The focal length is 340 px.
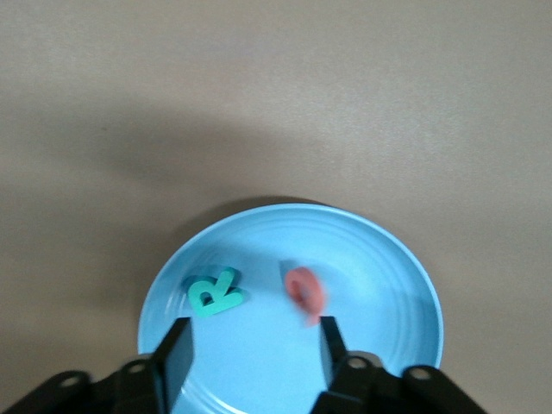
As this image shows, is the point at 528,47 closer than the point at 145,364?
No

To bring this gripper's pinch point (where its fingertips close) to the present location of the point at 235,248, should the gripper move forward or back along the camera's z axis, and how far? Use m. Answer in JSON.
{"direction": "forward", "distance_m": 0.052}

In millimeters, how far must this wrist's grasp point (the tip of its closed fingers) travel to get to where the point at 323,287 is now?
74

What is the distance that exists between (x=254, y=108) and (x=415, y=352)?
0.195 m

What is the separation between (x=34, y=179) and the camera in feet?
0.690

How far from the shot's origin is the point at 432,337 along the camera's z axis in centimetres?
21.8

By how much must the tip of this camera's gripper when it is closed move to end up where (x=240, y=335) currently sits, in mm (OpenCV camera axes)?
(-15, 29, 67)

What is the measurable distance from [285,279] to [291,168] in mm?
74

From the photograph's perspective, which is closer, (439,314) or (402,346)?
(439,314)

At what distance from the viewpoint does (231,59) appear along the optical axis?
7.77 inches

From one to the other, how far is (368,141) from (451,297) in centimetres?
12.7

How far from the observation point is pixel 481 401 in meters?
0.254

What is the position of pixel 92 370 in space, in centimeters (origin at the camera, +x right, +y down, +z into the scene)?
(-13.5, 11.8, 24.1)

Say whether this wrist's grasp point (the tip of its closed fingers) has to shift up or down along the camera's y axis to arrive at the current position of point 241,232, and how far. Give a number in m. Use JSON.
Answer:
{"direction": "up", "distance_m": 0.045}

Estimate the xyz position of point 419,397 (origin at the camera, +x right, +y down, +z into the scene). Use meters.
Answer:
(0.041, 0.054, 0.095)

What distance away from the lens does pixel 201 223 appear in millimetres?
219

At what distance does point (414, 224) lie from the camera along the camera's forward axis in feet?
0.729

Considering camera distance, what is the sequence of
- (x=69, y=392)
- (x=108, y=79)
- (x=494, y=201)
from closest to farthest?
(x=69, y=392), (x=108, y=79), (x=494, y=201)

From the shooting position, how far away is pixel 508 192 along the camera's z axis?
0.718ft

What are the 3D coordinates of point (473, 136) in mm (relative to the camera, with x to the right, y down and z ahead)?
(124, -46, 210)

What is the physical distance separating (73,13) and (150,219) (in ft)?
0.417

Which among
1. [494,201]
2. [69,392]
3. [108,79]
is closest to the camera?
[69,392]

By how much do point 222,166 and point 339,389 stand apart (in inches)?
5.88

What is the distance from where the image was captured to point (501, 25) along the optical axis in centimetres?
19.6

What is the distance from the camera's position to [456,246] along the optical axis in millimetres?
226

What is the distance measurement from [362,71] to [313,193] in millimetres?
80

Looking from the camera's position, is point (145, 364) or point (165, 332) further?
point (165, 332)
